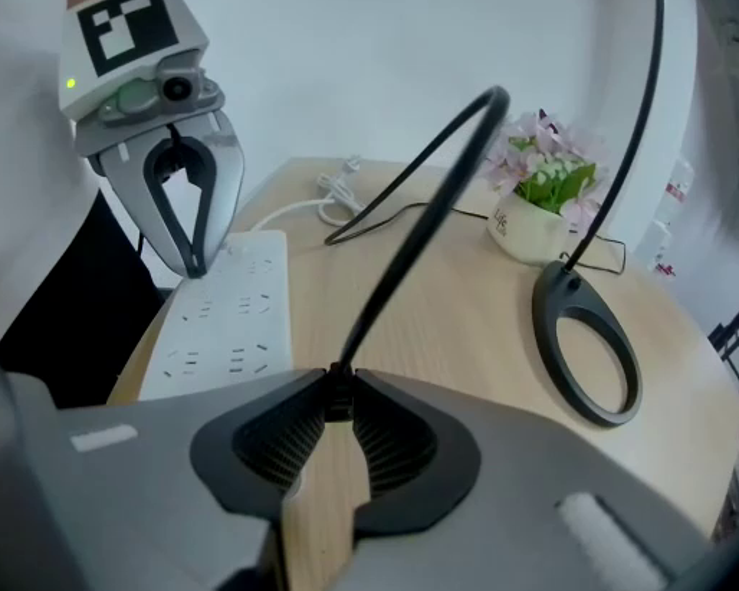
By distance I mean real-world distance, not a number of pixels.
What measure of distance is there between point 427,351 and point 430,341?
0.033 ft

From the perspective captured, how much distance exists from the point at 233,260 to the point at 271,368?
112mm

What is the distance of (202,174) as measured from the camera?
0.105 m

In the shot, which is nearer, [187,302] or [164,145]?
[164,145]

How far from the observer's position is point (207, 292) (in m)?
0.140

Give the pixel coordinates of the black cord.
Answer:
[423,223]

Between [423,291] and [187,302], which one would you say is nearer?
[187,302]

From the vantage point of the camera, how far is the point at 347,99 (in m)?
0.494

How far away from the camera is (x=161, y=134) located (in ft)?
0.249

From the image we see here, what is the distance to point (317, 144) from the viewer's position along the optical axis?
0.581 meters

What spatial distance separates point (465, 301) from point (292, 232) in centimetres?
22.1

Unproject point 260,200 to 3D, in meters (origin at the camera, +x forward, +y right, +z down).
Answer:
(0.326, -0.189, -0.165)

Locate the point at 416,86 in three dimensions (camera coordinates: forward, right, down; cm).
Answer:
(48.4, 16.6, -62.0)

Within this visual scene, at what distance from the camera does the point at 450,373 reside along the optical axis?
160 millimetres

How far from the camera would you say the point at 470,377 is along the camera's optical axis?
15.8 centimetres

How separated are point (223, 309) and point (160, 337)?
0.048 m

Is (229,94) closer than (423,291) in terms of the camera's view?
No

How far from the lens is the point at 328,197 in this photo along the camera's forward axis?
34.1 cm
